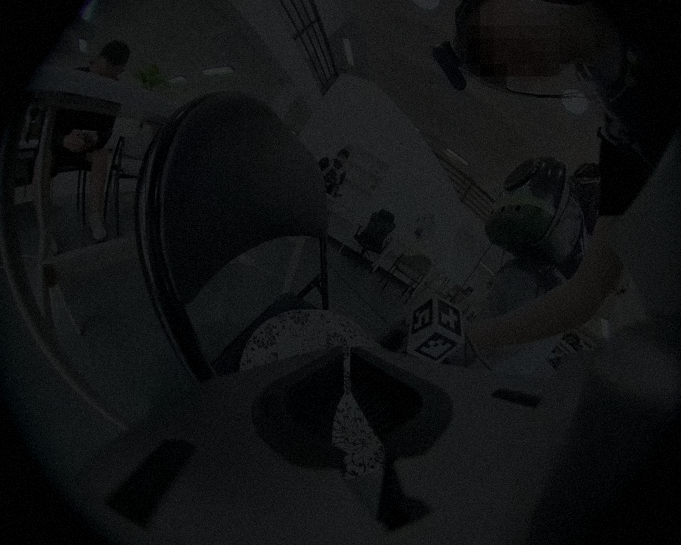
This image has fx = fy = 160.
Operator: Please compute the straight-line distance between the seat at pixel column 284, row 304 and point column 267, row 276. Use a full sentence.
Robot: The seat at pixel column 284, row 304 and point column 267, row 276 are 0.850m apart.
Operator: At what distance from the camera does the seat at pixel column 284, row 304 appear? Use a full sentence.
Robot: The seat at pixel column 284, row 304 sits 0.454m from the camera.
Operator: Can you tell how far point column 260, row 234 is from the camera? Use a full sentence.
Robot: The scene depth at point column 260, row 234 is 0.188m.
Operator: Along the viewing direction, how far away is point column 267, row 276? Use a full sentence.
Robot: In camera coordinates, point column 267, row 276 has a depth of 1.194m.
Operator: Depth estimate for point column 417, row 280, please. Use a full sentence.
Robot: From the look of it, point column 417, row 280 is 2.236m from the camera.
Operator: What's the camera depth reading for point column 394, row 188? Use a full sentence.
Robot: Measured from the camera, point column 394, row 188 is 2.651m away.
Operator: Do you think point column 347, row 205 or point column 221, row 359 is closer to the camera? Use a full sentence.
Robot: When point column 347, row 205 and point column 221, row 359 are compared by distance to the camera, the closer is point column 221, row 359.
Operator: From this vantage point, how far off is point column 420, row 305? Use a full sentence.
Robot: In this image, the depth of point column 420, row 305 is roughly 0.253m.
